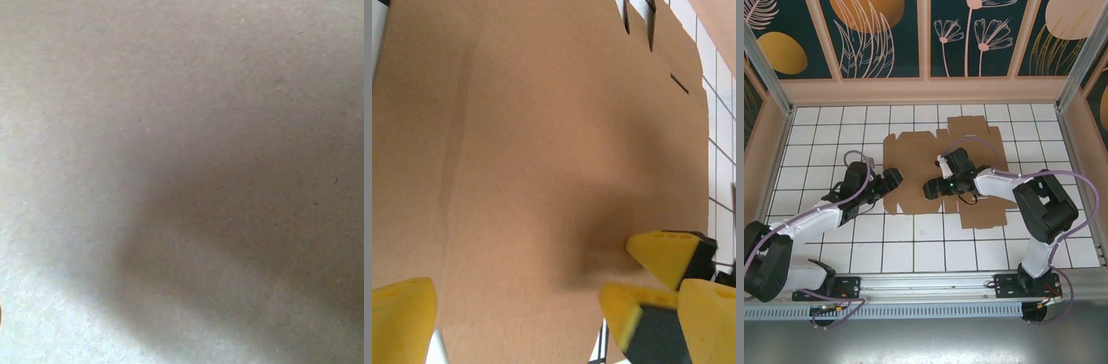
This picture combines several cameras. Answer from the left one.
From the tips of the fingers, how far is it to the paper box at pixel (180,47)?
approx 2.6 in
